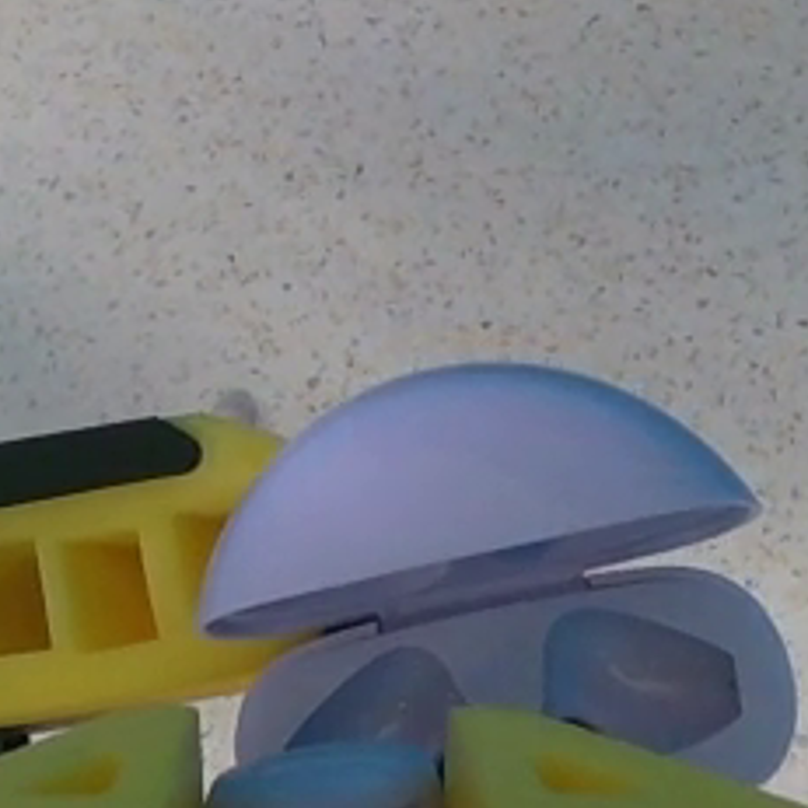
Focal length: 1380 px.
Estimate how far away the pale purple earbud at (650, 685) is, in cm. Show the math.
Actual size ≈ 1.7 cm
Edge pixels: (542, 649), (734, 713)
Size in pixels = √((734 − 542)² + (713 − 649)²) = 202 px
Depth = focal length × actual size / size in pixels = 1380 × 1.7 / 202 = 11.6 cm
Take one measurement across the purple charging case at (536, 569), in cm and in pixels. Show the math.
Actual size ≈ 4.4 cm
Edge pixels: (213, 556), (723, 577)
Size in pixels = √((723 − 213)² + (577 − 556)²) = 510 px
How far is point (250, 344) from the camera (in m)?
0.491
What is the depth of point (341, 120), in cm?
52.2
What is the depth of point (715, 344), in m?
0.446
